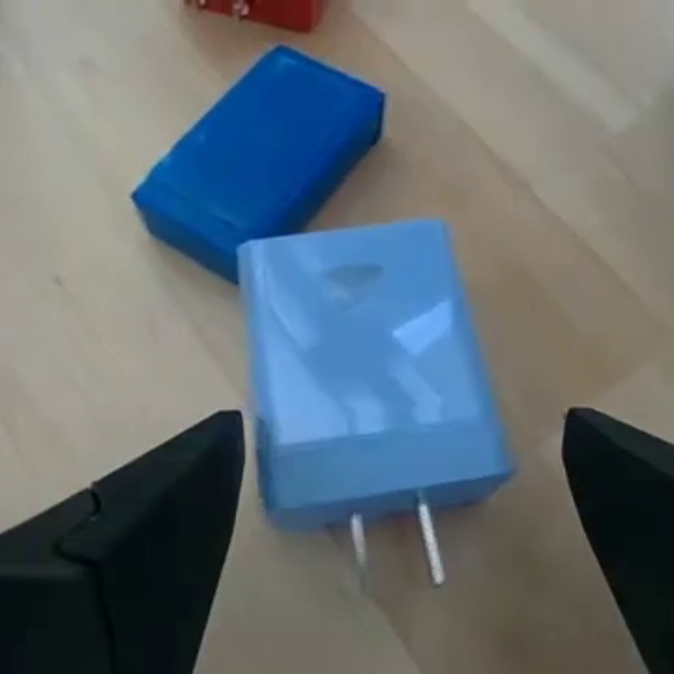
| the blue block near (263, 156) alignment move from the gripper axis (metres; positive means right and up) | -0.032, 0.044 |
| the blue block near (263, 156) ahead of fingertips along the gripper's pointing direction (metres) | 0.057 |
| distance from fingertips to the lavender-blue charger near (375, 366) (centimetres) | 1.5 |
